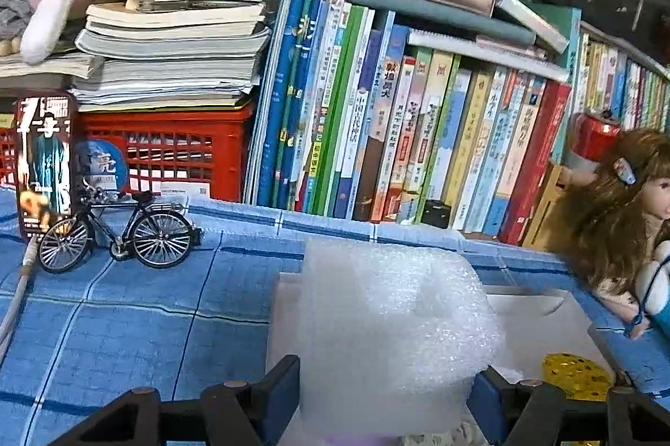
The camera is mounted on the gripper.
Q: Which way do you tap the white foam block at column 399, row 328, right or left in this view, to close the gap between it and the phone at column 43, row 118?
A: Left
Q: Hauling the phone over to the white foam block at column 399, row 328, which side of the phone is the leading side, left or right?
A: Right
